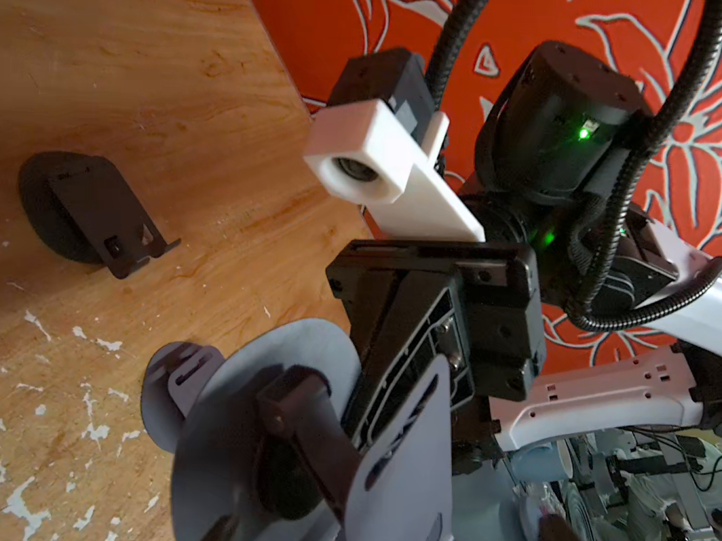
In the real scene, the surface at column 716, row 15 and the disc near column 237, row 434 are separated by 0.21m, point to point.
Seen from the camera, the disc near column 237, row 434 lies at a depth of 0.13m.
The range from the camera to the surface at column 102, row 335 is 0.33m.
